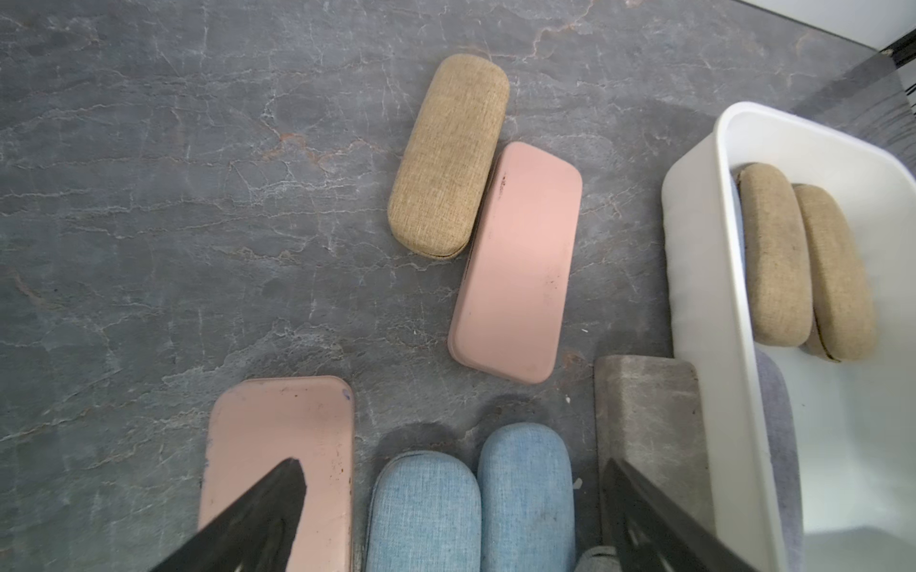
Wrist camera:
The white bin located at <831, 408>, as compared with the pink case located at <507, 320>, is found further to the right in the image.
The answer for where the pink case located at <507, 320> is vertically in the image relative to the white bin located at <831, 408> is up.
